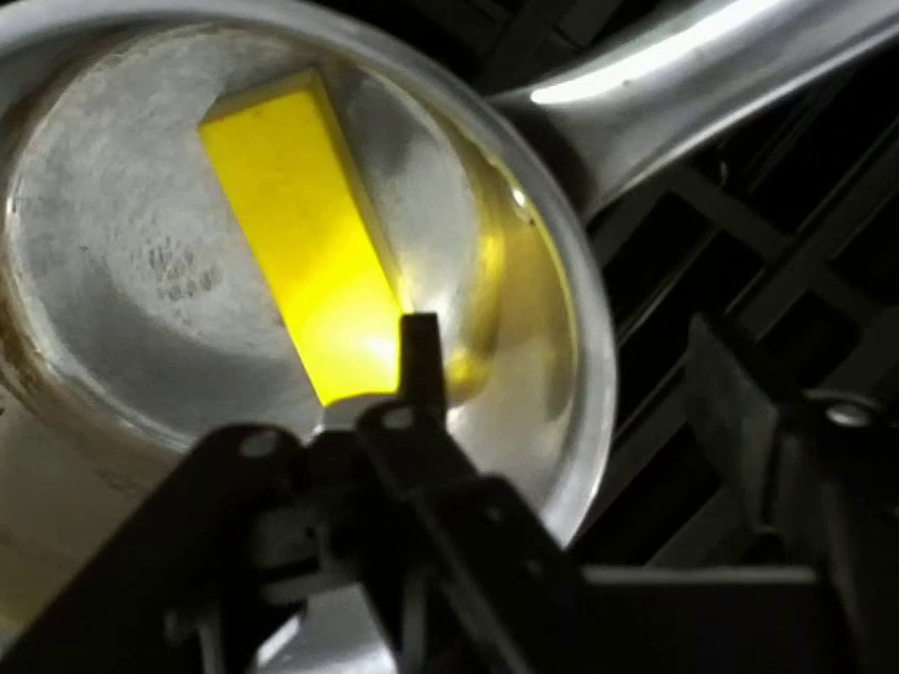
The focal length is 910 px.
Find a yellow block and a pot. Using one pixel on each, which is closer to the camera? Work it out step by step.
Yellow block: pixel (272, 131), depth ~ 20.5 cm
Pot: pixel (23, 330), depth ~ 23.1 cm
Compare the depths: 20.5 < 23.1
Answer: yellow block
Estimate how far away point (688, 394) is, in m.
0.171
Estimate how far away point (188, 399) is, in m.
0.245
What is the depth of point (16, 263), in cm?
22.7
